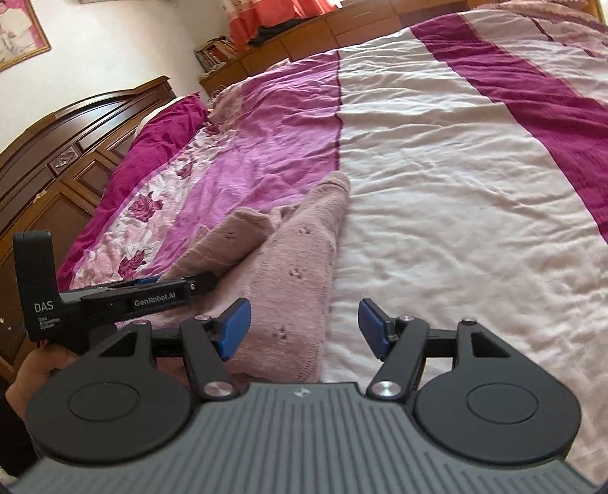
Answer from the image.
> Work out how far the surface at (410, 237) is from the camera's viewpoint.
roughly 26.5cm
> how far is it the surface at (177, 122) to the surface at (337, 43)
roughly 147.7cm
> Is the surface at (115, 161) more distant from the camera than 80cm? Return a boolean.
true
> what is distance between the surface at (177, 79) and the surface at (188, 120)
roughly 117.6cm
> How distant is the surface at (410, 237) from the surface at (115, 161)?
roughly 135.8cm
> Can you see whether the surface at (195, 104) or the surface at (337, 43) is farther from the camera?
the surface at (337, 43)
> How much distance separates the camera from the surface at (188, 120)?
roughly 110.6cm
